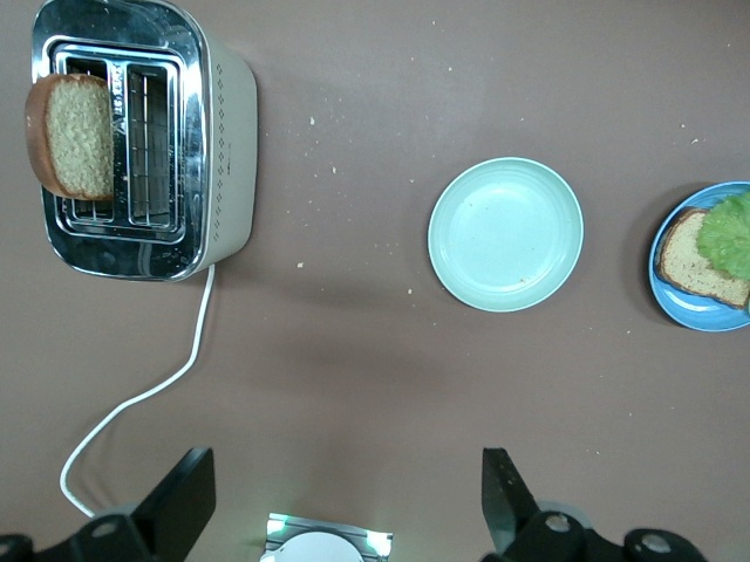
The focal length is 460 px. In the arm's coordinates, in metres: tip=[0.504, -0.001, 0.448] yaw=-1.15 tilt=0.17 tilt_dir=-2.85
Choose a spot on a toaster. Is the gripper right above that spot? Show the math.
Toaster: pixel (183, 94)
Spot straight below the gripper: (377, 246)
Offset right in the image ≈ -0.161 m
Offset up in the image ≈ 0.169 m
Image right, in the arm's axes = (cos(yaw), sin(yaw)) = (cos(-1.15), sin(-1.15)) = (0.408, -0.913)
Image up, in the arm's axes = (-sin(yaw), cos(yaw)) = (0.913, 0.408)
Move = offset right × image right + offset up × image up = -0.161 × (0.408, -0.913) + 0.169 × (0.913, 0.408) = (0.089, 0.216) m
Goal = tip + move = (0.504, -0.001) + (0.089, 0.216) = (0.593, 0.215) m
Distance to move = √(0.089² + 0.216²) = 0.234 m
Lined up (within 0.02 m)? 0.234 ≥ 0.02, so no
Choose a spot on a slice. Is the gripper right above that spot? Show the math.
Slice: pixel (68, 114)
Spot straight below the gripper: (377, 246)
Offset right in the image ≈ -0.249 m
Offset up in the image ≈ 0.152 m
Image right, in the arm's axes = (cos(yaw), sin(yaw)) = (cos(-1.15), sin(-1.15)) = (0.408, -0.913)
Image up, in the arm's axes = (-sin(yaw), cos(yaw)) = (0.913, 0.408)
Move = offset right × image right + offset up × image up = -0.249 × (0.408, -0.913) + 0.152 × (0.913, 0.408) = (0.037, 0.289) m
Goal = tip + move = (0.504, -0.001) + (0.037, 0.289) = (0.541, 0.288) m
Distance to move = √(0.037² + 0.289²) = 0.291 m
Lined up (within 0.02 m)? 0.291 ≥ 0.02, so no
